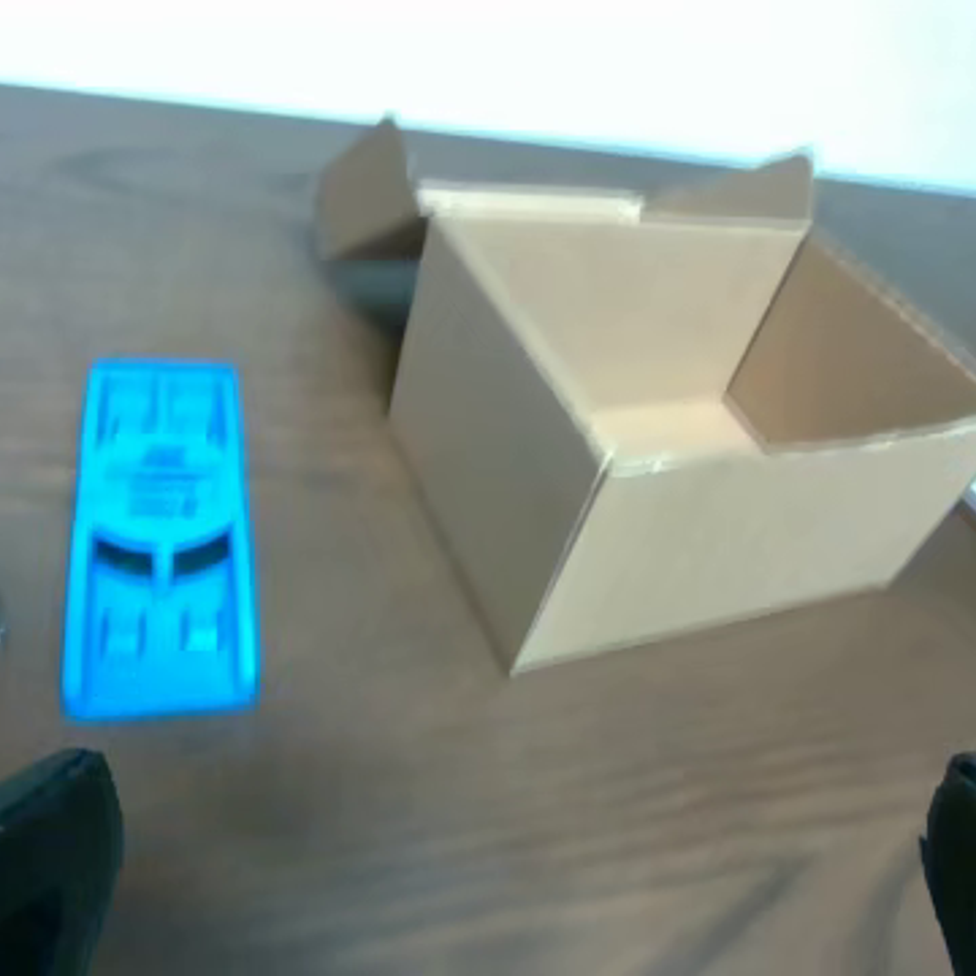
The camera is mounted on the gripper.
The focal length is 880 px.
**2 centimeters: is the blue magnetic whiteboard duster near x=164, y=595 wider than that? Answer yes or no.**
Yes.

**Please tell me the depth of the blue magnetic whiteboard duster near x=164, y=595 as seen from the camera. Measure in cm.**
About 27.1 centimeters.

